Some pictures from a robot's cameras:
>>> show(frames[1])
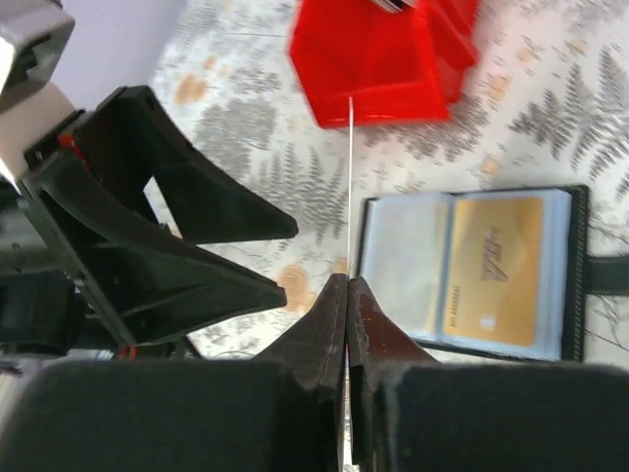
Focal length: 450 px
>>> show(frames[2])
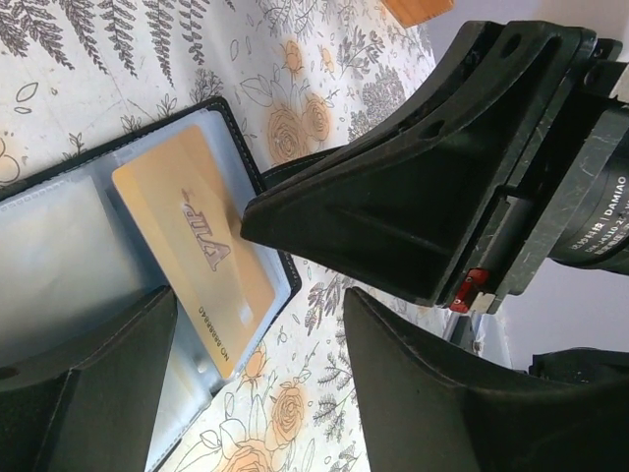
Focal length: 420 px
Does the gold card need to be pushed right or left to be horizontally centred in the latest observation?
Right
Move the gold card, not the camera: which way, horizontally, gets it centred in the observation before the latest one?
Left
